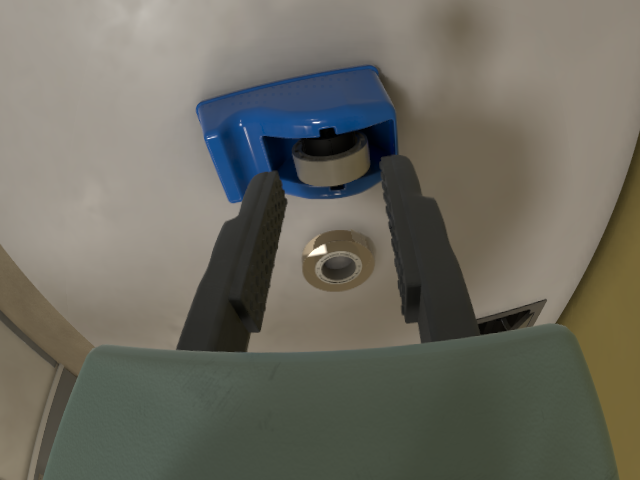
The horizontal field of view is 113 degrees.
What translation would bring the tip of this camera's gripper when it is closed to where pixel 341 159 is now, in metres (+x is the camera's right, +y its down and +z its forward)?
(0.004, -0.001, -0.003)

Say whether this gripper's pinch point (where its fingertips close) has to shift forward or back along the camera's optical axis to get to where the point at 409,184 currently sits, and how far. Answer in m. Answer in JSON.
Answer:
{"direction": "back", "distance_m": 0.035}

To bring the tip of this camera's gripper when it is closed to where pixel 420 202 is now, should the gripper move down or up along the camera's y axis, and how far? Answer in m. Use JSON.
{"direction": "down", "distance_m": 0.021}

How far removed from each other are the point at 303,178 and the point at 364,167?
0.089 ft

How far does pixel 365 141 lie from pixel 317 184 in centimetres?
2.8

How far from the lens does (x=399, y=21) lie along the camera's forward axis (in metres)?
0.138

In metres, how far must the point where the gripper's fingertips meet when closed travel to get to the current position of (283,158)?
0.043

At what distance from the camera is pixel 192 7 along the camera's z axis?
4.91 inches

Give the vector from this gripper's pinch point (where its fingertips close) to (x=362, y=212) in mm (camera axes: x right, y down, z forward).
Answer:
(24, 13, 87)

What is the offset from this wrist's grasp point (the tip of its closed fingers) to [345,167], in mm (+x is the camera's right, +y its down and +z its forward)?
(5, 2, 0)

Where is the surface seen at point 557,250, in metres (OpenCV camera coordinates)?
(0.235, 0.010, 0.262)

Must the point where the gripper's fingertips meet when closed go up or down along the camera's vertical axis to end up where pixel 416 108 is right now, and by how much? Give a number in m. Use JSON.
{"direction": "up", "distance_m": 0.044}

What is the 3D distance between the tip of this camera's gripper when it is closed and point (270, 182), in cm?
3.1

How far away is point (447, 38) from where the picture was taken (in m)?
0.143

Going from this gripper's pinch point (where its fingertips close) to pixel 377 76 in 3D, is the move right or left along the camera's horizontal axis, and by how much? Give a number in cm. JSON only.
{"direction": "right", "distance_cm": 2.4}

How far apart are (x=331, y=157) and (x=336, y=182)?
11mm

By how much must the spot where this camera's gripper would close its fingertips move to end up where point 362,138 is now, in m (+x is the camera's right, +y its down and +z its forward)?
(0.014, -0.014, 0.009)

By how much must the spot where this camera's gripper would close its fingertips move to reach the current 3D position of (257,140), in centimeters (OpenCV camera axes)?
(-3.4, -1.4, 1.2)

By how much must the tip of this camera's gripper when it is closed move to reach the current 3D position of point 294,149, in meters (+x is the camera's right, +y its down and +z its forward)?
(-0.017, -0.009, 0.011)

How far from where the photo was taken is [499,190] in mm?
212
